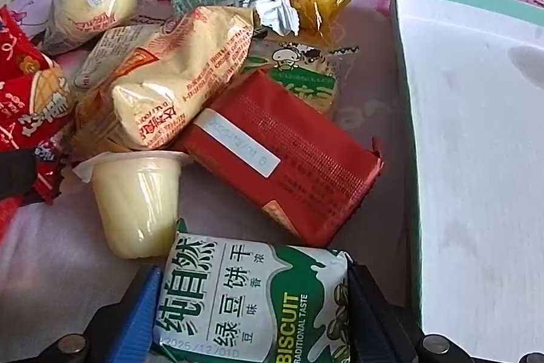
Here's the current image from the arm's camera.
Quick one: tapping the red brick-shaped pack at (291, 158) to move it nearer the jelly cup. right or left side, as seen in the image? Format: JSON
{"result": "right"}
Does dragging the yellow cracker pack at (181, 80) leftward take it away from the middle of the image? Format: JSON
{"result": "yes"}
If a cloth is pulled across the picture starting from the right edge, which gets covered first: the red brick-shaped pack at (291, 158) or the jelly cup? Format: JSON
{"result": "the red brick-shaped pack"}
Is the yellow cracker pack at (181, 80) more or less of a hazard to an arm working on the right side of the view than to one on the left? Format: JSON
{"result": "less"}
